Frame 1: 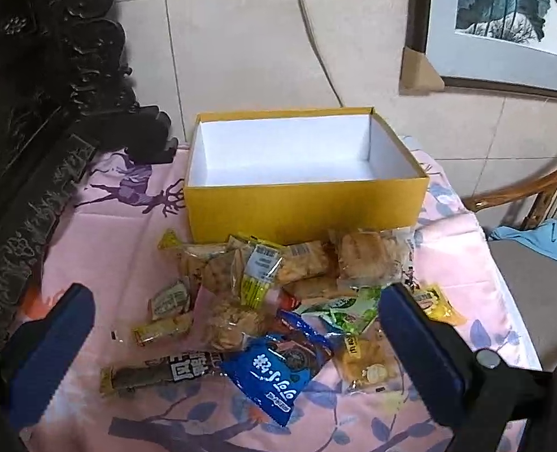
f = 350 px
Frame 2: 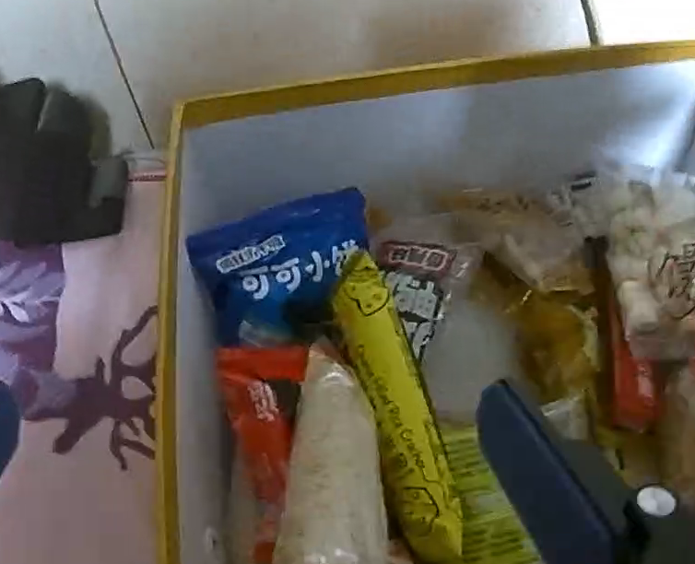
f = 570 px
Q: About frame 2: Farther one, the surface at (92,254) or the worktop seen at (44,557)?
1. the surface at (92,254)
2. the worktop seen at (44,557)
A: 1
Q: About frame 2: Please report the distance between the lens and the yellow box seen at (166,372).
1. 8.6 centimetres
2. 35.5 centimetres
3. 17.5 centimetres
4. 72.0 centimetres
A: 3
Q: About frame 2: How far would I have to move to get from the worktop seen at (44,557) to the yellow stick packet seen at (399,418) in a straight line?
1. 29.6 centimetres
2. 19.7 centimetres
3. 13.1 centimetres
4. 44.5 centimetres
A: 2
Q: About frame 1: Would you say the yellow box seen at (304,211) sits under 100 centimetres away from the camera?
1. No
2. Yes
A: 2
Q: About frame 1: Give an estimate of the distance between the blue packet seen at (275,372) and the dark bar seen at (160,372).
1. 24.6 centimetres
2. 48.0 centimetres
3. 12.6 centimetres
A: 3
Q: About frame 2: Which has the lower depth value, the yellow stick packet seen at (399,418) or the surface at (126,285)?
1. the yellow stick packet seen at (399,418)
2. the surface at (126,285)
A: 1
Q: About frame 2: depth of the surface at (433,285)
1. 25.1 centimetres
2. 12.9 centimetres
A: 1
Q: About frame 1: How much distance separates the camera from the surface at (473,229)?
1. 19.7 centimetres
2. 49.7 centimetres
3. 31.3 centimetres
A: 2
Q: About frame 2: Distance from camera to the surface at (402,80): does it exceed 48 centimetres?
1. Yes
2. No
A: 2
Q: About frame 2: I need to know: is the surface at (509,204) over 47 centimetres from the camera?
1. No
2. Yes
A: 1
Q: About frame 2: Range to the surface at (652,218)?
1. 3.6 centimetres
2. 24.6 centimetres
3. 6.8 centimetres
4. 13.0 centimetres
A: 2
